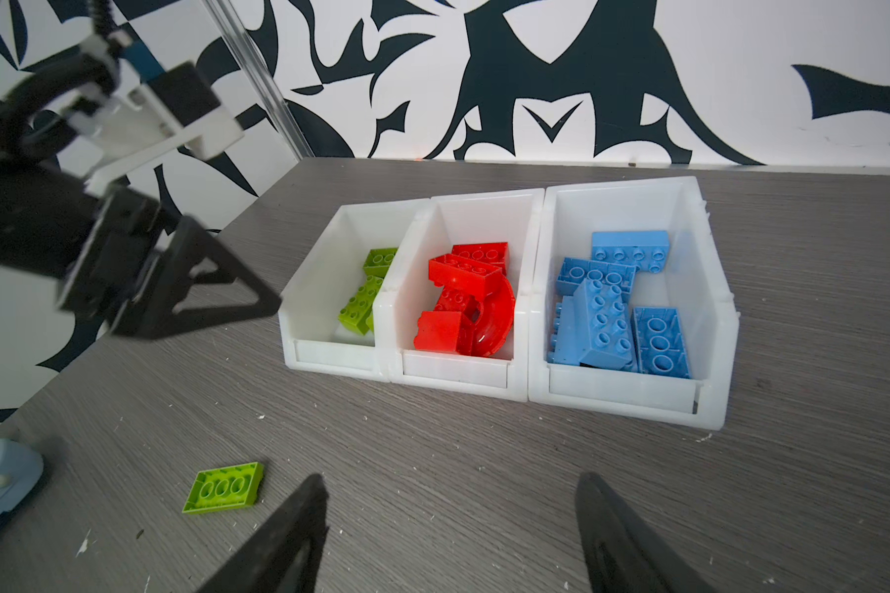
Input: Which direction, right or left, would a camera pan that heads toward the lime green lego at (225,487)?
Output: left
Input: If a detector's box for the lime green lego at (225,487) landed squarely on the green brick at (380,256), is the box displaced to the left or right of where it belongs?
Output: right
Input: If this image loads line by line from the top down, which of the green brick at (380,256) or the lime green lego at (225,487) appears on screen first?
Output: the green brick
